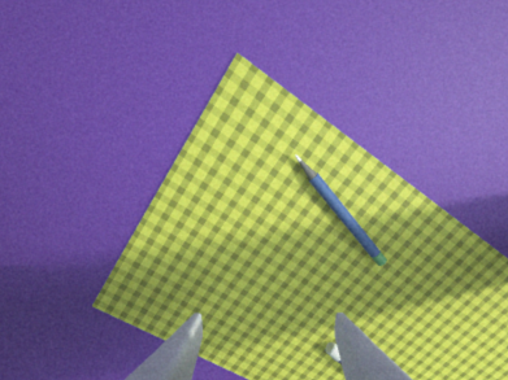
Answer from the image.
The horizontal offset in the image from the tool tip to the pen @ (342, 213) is 4.9 cm right.
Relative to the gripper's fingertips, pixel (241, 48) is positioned 1.6 cm left, 12.2 cm up and 8.6 cm forward.
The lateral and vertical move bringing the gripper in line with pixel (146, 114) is 7.5 cm left and 8.6 cm up.
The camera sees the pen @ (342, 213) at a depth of 18.6 cm.
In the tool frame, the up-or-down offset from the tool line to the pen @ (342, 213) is 2.3 cm up.
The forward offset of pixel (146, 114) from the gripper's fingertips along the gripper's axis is 8.4 cm.
